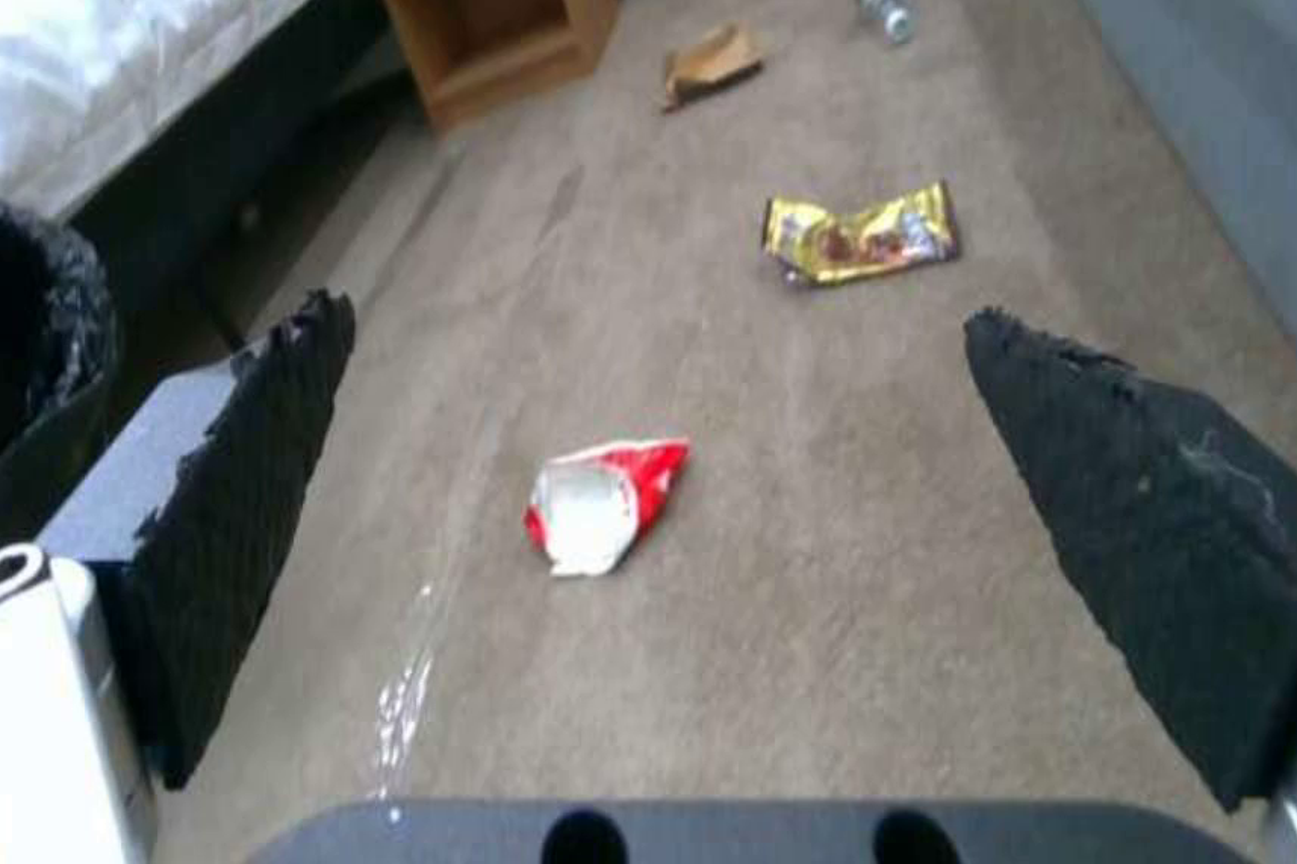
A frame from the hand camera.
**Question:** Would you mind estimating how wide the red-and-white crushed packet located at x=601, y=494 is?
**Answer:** about 13.3 centimetres

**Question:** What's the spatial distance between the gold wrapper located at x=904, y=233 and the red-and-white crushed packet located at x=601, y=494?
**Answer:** about 38.7 centimetres

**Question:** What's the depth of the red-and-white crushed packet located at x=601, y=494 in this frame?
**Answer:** about 67.9 centimetres

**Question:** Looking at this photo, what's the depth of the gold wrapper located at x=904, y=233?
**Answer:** about 77.8 centimetres

